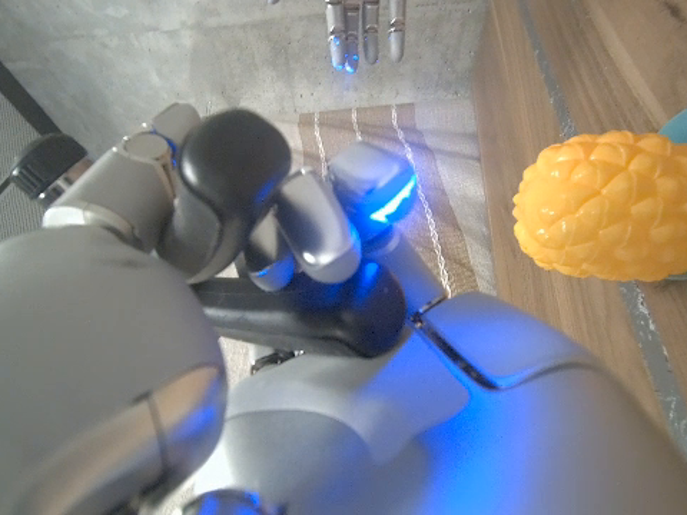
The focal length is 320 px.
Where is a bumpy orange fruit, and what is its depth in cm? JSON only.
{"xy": [626, 209], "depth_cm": 16.9}
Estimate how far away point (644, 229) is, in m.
0.171
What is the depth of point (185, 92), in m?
1.075
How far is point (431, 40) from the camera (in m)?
0.795
